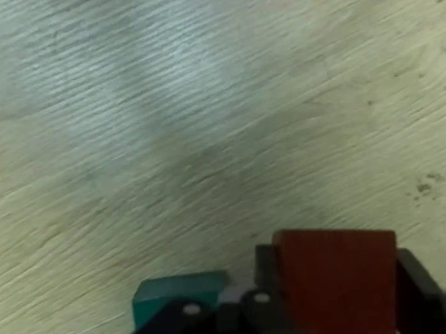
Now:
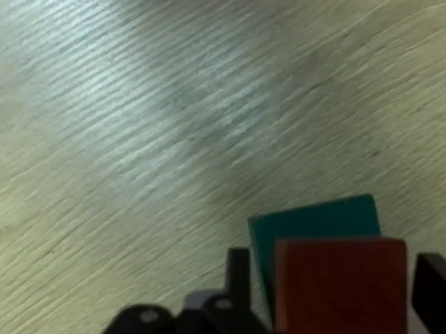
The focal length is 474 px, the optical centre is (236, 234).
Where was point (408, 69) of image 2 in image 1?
[287, 168]
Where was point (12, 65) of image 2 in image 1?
out of view
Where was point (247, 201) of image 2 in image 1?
[144, 266]
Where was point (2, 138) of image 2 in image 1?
out of view
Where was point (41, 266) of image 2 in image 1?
out of view
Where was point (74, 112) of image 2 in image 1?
out of view
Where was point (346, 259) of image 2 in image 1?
moved
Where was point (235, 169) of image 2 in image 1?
[135, 239]
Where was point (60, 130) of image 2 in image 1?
out of view
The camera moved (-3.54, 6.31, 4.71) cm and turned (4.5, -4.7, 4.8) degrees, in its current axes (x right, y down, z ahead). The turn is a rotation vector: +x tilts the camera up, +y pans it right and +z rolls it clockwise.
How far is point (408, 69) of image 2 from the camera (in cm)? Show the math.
Same point in image 1: (287, 168)
Lens distortion: small
Corrected for the turn = (287, 168) rotated by (-4.5, 4.7, -4.8) degrees = (322, 199)
Shift in y = 199 - 69 = 130 px
Pixels from centre = 199 - 234 = -35 px
Depth = (focal length * move down - pixels from centre * move ahead) / shift = (474 * 6.31 - (-35) * 4.71) / 130 = (2990.94 - (-164.85)) / 130 = 3155.79 / 130 = 24.3 cm
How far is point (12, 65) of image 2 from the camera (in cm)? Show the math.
Same point in image 1: out of view, so can't triangulate
Estimated depth ≈ 23.9 cm
